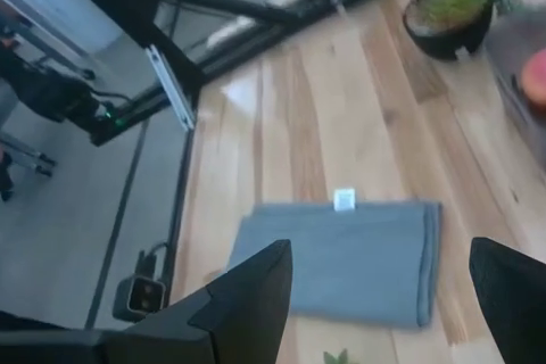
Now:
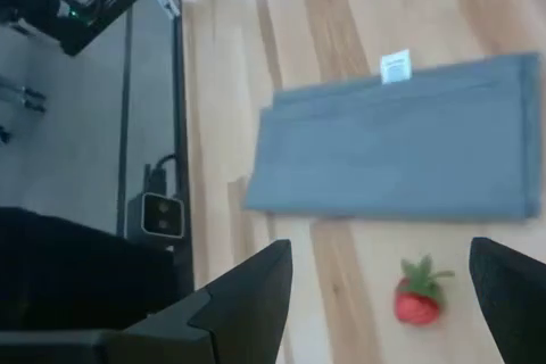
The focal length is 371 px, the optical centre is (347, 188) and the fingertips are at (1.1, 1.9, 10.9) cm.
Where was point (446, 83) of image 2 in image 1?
[376, 217]
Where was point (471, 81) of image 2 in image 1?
[392, 217]
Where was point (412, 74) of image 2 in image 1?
[355, 206]
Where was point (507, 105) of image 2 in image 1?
[413, 240]
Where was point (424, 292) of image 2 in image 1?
out of view
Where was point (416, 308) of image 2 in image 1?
out of view
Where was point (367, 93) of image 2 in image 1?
[322, 216]
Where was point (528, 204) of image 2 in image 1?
[419, 316]
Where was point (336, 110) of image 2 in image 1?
[297, 226]
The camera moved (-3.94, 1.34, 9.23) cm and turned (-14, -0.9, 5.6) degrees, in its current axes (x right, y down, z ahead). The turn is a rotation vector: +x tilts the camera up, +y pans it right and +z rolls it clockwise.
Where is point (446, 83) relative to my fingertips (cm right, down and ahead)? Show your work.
In image 1: (376, 217)
Lens distortion: small
Corrected for the turn = (376, 217) rotated by (14, 0.9, -5.6) degrees = (381, 123)
Shift in x = 381 - 446 = -65 px
Pixels from centre = 381 - 347 = 34 px
Depth = (focal length * move right - pixels from centre * move ahead) / shift = (371 * (-3.94) - 34 * 9.23) / (-65) = (-1461.74 - 313.82) / (-65) = -1775.56 / (-65) = 27.3 cm
Right of the camera = (x - centre x) * depth / focal length = (446 - 347) * 27.3 / 371 = 7.3 cm
Down from the camera = (y - centre y) * depth / focal length = (83 - 188) * 27.3 / 371 = -7.7 cm
From the fingertips = (right, down, depth) - fingertips = (7.3, -7.7, 27.3) - (1.1, 1.9, 10.9) = (6.2, -9.6, 16.4) cm
Would closing now pinch that exact spot? no
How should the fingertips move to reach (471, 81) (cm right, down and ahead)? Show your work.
In image 1: (392, 217)
Lens distortion: small
Corrected for the turn = (392, 217) rotated by (14, 0.9, -5.6) degrees = (397, 121)
Shift in x = 397 - 471 = -74 px
Pixels from centre = 397 - 347 = 50 px
Depth = (focal length * move right - pixels from centre * move ahead) / shift = (371 * (-3.94) - 50 * 9.23) / (-74) = (-1461.74 - 461.5) / (-74) = -1923.24 / (-74) = 26.0 cm
Right of the camera = (x - centre x) * depth / focal length = (471 - 347) * 26.0 / 371 = 8.7 cm
Down from the camera = (y - centre y) * depth / focal length = (81 - 188) * 26.0 / 371 = -7.5 cm
From the fingertips = (right, down, depth) - fingertips = (8.7, -7.5, 26.0) - (1.1, 1.9, 10.9) = (7.6, -9.4, 15.1) cm
Would closing now pinch that exact spot? no
